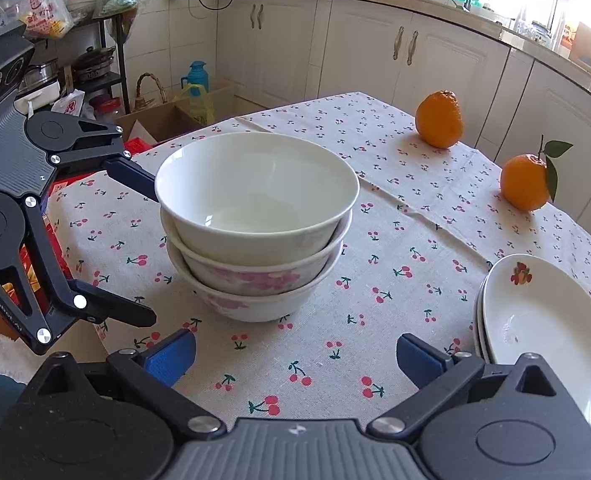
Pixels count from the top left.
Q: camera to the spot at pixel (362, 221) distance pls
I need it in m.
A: The spot at pixel (362, 221) sits about 0.294 metres away.
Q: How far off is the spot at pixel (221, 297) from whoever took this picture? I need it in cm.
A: The spot at pixel (221, 297) sits about 15.7 centimetres away.
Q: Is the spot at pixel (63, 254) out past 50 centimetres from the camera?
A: no
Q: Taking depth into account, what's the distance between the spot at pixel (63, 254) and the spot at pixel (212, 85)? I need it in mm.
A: Around 1800 millimetres.
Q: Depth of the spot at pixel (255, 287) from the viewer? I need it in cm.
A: Roughly 15.2 centimetres.
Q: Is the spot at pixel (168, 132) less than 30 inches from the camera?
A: no
